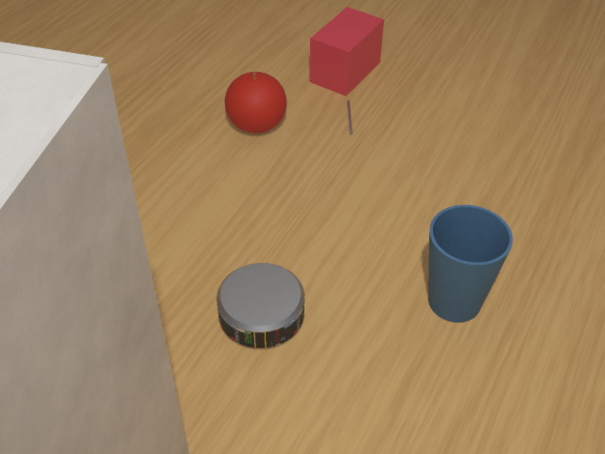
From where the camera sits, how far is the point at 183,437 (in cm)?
61.9

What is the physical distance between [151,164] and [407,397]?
0.42m

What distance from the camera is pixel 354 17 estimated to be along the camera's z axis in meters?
1.02

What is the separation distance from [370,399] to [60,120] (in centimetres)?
44.6

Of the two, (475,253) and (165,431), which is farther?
(475,253)

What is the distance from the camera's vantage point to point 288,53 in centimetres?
107.7

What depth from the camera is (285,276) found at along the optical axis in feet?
2.45

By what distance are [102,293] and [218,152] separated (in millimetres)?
537

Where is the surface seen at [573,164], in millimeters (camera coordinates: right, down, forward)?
(326, -76, 919)

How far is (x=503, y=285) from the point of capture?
2.585ft

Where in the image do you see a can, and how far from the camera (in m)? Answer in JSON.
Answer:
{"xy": [261, 305], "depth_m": 0.723}

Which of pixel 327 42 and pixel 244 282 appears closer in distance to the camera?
pixel 244 282

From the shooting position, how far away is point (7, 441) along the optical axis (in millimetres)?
334

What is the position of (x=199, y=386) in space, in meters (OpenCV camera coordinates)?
(-0.094, 0.147, 0.702)

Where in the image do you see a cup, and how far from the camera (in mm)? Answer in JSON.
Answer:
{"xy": [468, 242], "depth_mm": 751}

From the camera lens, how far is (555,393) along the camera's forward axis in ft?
2.29

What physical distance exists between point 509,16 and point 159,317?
85.0 centimetres

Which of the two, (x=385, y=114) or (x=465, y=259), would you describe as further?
(x=385, y=114)

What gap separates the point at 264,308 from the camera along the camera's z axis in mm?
720
